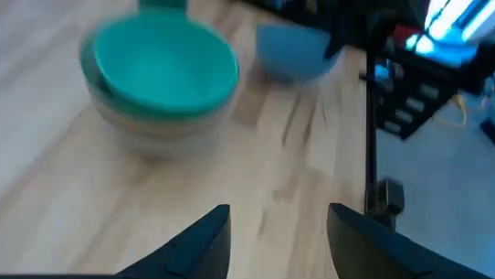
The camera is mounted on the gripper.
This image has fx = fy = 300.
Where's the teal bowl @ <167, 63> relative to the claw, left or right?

left

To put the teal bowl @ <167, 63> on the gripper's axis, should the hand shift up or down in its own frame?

up

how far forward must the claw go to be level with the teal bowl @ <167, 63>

10.9 inches

